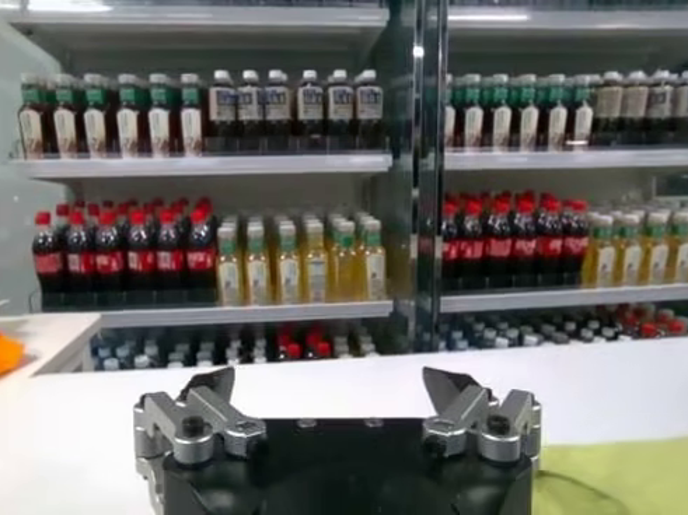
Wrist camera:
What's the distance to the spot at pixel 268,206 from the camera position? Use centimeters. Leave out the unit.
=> 139.7
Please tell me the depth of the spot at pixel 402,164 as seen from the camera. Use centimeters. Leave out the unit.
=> 107.7
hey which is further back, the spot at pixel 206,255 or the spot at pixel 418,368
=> spot at pixel 206,255
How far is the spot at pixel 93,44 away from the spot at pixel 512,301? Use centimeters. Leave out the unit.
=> 129.0
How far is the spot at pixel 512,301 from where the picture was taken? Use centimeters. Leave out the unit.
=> 121.7
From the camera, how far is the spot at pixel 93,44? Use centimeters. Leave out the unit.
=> 117.6
